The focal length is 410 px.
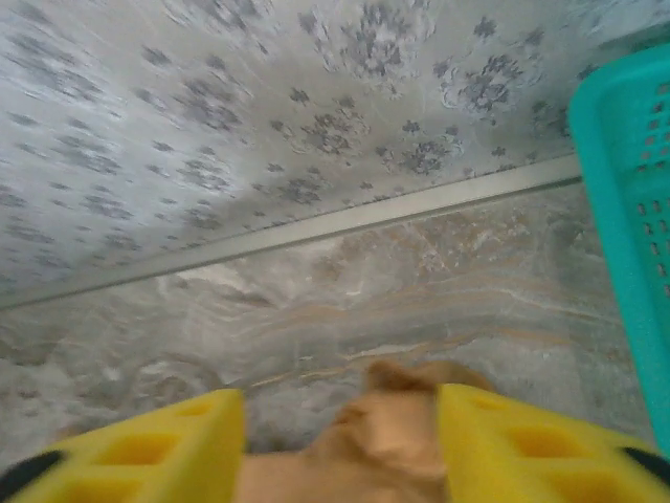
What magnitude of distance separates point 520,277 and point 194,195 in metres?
0.286

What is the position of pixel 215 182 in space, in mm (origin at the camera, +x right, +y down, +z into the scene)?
(-105, -60, 352)

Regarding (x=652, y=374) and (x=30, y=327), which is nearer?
(x=652, y=374)

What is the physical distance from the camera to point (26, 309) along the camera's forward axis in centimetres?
54.9

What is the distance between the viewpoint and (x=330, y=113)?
0.918 ft

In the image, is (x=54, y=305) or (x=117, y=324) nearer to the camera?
(x=117, y=324)

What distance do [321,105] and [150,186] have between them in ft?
0.577

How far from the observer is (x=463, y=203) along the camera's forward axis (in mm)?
350

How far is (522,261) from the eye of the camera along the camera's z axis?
31.5cm

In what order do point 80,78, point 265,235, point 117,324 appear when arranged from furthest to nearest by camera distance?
point 117,324, point 265,235, point 80,78

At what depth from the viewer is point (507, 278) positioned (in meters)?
0.316

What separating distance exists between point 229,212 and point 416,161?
0.187 m

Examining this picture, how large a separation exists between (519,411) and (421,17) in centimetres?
20.8

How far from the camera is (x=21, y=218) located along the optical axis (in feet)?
1.286

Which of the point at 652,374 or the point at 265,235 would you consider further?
the point at 265,235

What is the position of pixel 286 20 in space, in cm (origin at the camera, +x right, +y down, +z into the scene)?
(-2.6, -12.1, 21.2)

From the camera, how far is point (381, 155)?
1.081ft

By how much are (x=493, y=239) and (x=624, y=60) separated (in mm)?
146

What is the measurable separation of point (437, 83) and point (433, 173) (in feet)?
0.358

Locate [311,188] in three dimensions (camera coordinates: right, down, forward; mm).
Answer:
(-23, -58, 370)

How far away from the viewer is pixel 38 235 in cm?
42.5

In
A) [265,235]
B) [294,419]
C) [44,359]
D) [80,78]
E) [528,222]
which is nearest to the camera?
[80,78]

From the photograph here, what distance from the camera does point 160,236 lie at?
17.51 inches
